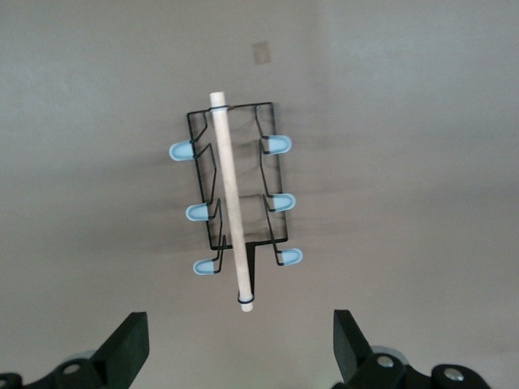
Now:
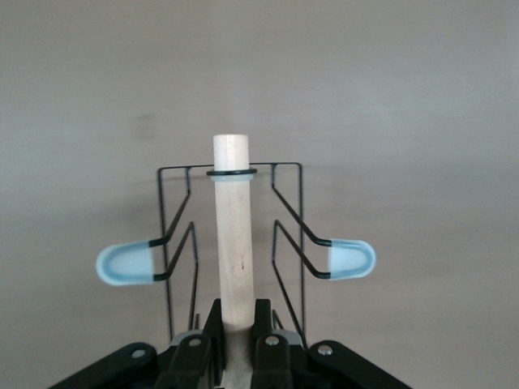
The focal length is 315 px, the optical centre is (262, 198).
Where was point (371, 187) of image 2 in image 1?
[437, 105]
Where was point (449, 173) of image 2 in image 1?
[502, 92]
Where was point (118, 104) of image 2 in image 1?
[238, 33]
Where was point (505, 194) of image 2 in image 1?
out of view
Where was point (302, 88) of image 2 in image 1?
[389, 19]
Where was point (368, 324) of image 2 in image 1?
[424, 215]
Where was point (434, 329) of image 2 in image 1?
[474, 219]
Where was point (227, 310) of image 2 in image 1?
moved
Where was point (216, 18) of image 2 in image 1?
out of view
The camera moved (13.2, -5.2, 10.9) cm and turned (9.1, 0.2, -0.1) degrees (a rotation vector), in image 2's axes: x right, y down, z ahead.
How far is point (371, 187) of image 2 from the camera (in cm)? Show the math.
Match in image 1: (437, 105)
Lens distortion: small
Without the rotation = (437, 105) rotated by (-9.1, -0.2, 0.1) degrees = (430, 158)
Disparity in x = 430 - 371 = 59 px
Pixels from centre = 430 - 262 = 168 px
Depth = (focal length × move right - pixels from centre × move ahead) / disparity = (315 × 13.2 - 168 × 10.9) / 59 = (4158 - 1831.2) / 59 = 2326.8 / 59 = 39.4 cm
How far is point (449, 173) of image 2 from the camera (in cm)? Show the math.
Match in image 1: (502, 92)
Lens distortion: small
Without the rotation = (502, 92) rotated by (-9.1, -0.2, 0.1) degrees = (491, 146)
Disparity in x = 491 - 449 = 42 px
Pixels from centre = 491 - 262 = 229 px
Depth = (focal length × move right - pixels from centre × move ahead) / disparity = (315 × 13.2 - 229 × 10.9) / 42 = (4158 - 2496.1) / 42 = 1661.9 / 42 = 39.6 cm
